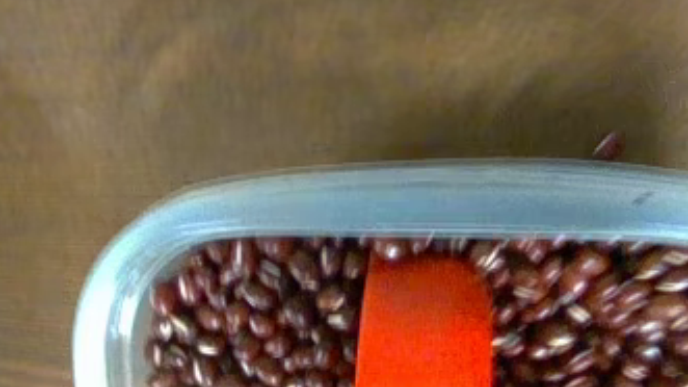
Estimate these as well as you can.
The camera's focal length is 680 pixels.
What's nearer the camera in this picture, the spot at (167,294) or the spot at (304,40)? -> The spot at (167,294).
Is the camera more than 10 cm away from the spot at (240,383)? Yes or no? -> Yes.
Which has the larger distance to the camera, the spot at (200,200) or the spot at (589,196)? -> The spot at (200,200).
what is distance of the spot at (662,331) to the camera
No need to be exact. -> 15 cm.
what is distance between the spot at (645,59) and the spot at (240,383)
No need to be exact. -> 13 cm.
Please tell me the depth of the spot at (645,59) as seen from the camera. No need to be exact. -> 18 cm.
